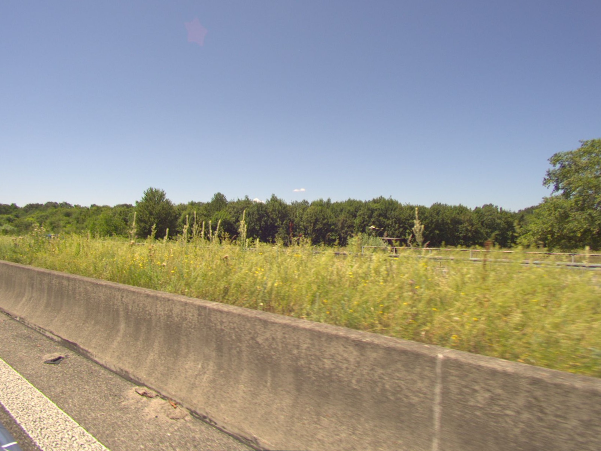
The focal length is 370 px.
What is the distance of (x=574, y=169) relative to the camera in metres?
38.0

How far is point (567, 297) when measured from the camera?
8.72 feet

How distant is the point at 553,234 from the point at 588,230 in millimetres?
3147

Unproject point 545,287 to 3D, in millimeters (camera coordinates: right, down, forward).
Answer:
(1695, 420, 2730)

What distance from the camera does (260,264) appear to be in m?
6.25

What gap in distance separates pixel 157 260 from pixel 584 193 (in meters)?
40.7

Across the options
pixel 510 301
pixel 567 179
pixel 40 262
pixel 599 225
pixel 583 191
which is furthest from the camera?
pixel 599 225

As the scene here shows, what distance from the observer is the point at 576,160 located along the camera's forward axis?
38.6 metres

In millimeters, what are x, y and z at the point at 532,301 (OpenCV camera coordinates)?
(1815, 580, 3074)

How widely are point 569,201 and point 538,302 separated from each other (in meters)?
40.6

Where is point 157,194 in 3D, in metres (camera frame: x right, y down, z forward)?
(-30.25, -6.45, 77.24)

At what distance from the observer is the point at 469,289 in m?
2.99

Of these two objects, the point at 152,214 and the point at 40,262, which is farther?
the point at 152,214

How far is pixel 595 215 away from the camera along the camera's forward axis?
34.7 meters

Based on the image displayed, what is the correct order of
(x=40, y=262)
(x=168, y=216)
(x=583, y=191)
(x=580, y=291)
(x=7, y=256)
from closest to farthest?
(x=580, y=291) → (x=40, y=262) → (x=7, y=256) → (x=583, y=191) → (x=168, y=216)

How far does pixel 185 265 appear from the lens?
7517mm

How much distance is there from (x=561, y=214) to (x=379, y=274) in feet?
129

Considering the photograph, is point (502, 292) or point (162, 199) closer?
point (502, 292)

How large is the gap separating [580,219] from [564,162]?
271 inches

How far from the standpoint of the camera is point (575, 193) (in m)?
38.0

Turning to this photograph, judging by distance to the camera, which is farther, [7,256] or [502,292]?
[7,256]

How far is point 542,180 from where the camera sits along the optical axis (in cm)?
3972

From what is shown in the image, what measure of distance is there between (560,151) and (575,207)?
558 centimetres
